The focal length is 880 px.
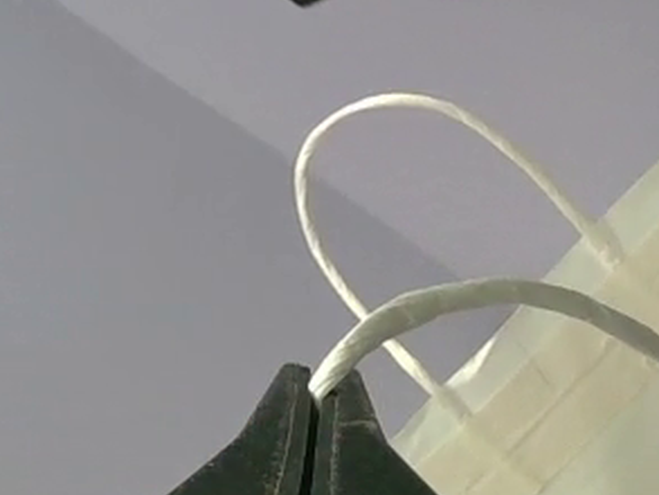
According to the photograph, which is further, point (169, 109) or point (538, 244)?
point (538, 244)

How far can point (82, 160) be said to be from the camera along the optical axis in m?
0.74

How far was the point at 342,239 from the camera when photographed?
868mm

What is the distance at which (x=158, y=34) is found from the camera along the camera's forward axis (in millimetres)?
783

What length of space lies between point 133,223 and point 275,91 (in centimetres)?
17.6

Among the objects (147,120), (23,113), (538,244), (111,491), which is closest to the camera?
(111,491)

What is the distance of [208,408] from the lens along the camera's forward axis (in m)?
0.73

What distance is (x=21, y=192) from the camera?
2.296ft

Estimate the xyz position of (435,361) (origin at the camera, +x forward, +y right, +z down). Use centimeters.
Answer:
(88.8, 10.7, 11.5)

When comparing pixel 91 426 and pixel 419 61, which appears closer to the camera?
pixel 91 426

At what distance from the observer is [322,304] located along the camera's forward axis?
828 millimetres

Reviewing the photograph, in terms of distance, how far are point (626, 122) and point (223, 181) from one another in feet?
1.16

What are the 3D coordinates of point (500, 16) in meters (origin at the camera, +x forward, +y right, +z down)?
(0.671, 0.130, -0.175)

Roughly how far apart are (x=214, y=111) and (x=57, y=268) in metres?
0.23

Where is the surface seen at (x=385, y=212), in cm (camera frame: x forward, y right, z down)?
(89.7, 5.7, -3.5)

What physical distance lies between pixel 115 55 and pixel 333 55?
0.653 ft

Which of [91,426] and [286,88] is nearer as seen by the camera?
[91,426]

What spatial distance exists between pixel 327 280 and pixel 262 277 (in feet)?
0.23

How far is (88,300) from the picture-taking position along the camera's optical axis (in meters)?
0.70

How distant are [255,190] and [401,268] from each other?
0.18 metres

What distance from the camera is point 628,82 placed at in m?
0.68

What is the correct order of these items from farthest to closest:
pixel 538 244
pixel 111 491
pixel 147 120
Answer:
pixel 538 244, pixel 147 120, pixel 111 491

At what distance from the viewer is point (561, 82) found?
0.70 metres
